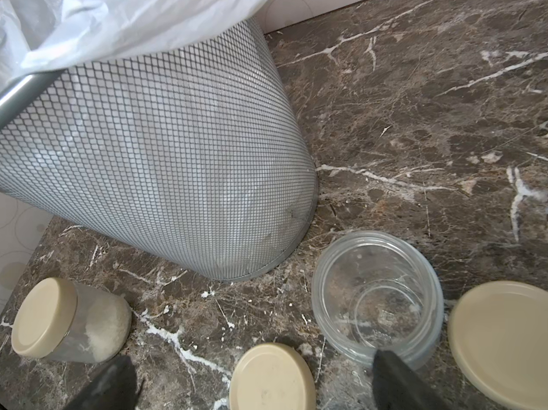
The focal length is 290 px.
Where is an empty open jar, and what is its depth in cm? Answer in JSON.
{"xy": [376, 300], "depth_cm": 27.7}
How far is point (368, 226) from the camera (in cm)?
31.5
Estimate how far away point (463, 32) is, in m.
0.37
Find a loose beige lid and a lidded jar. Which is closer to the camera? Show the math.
Loose beige lid: at (272, 396), depth ≈ 26.7 cm
Lidded jar: at (69, 327), depth ≈ 33.0 cm
Comparison: 26.7 < 33.0
Closer to the camera: loose beige lid
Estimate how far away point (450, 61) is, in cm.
35.8
